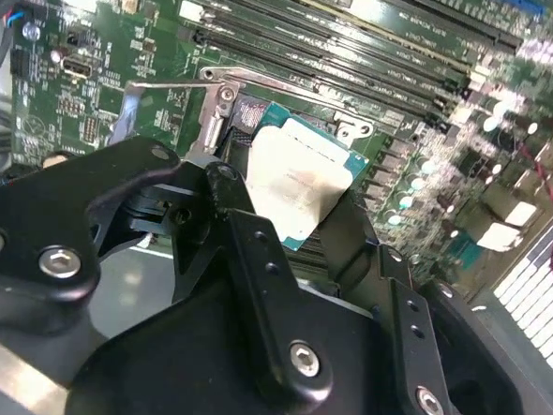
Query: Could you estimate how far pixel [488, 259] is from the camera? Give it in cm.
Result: 25.3 centimeters
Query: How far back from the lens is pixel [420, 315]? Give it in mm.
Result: 96 millimeters
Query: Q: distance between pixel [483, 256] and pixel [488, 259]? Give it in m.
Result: 0.005 meters
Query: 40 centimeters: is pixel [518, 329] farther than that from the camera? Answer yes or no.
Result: no
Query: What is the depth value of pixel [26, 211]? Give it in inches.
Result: 2.7 inches
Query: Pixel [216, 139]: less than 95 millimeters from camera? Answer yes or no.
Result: no
